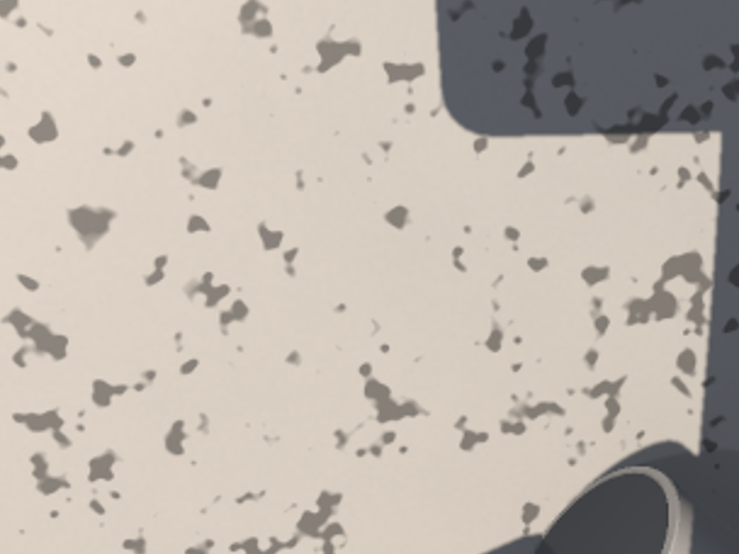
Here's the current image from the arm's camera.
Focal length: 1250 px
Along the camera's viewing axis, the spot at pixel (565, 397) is 5.7in out.
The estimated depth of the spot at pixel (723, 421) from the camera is 5.8in.
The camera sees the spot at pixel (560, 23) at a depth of 5.2in.
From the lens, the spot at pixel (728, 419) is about 5.8in away.
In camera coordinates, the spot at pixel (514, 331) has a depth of 5.5in.
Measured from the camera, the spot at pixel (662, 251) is 5.5in away.
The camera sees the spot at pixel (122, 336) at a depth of 5.4in.
